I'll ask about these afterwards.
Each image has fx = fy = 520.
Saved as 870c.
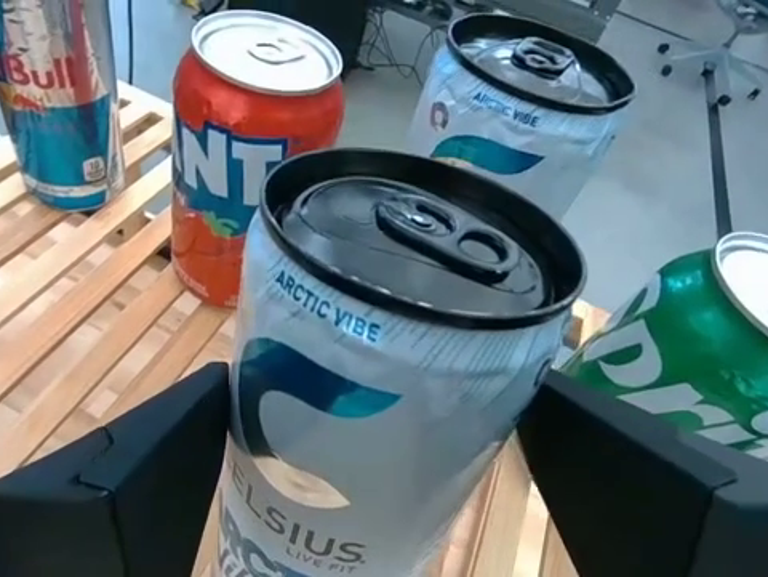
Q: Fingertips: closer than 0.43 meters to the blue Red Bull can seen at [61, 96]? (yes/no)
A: yes
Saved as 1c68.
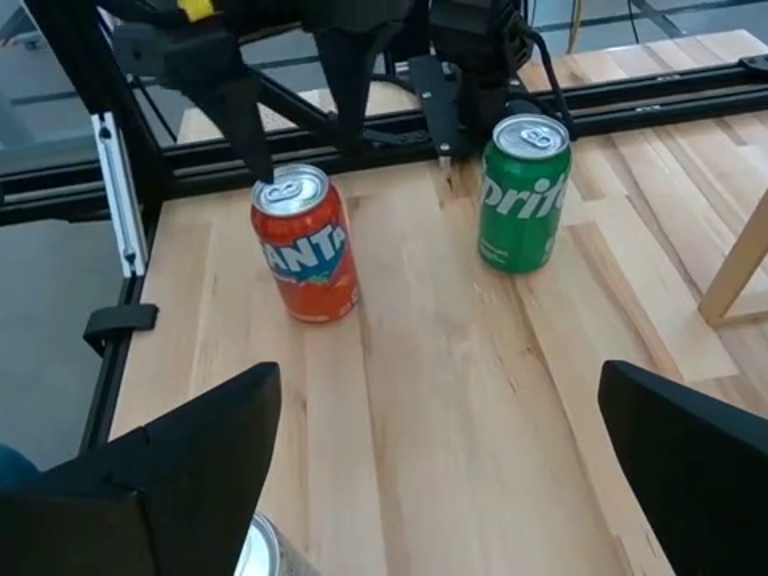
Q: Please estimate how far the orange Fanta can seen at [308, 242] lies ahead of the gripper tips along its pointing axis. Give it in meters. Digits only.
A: 0.255
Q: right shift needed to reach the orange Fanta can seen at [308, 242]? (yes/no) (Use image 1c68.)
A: no
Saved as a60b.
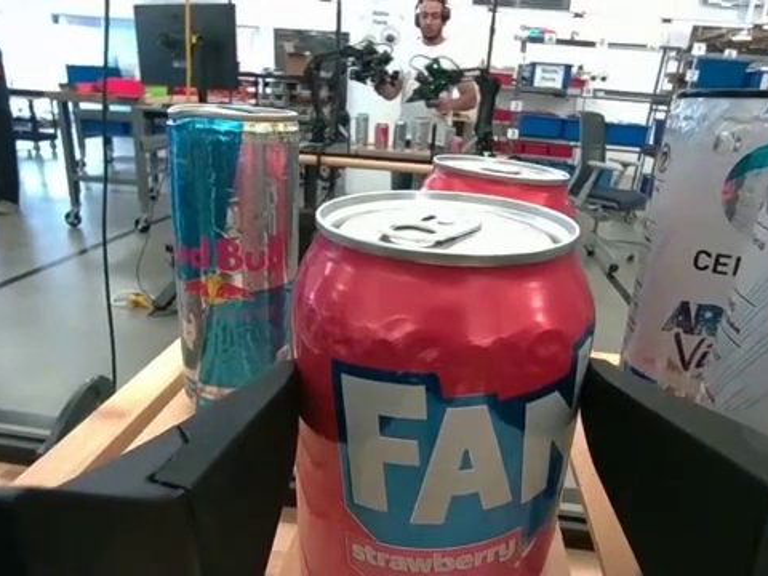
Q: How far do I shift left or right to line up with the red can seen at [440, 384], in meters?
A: left by 0.003
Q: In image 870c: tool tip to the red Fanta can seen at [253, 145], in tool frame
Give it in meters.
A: left by 0.037, up by 0.041, forward by 0.091
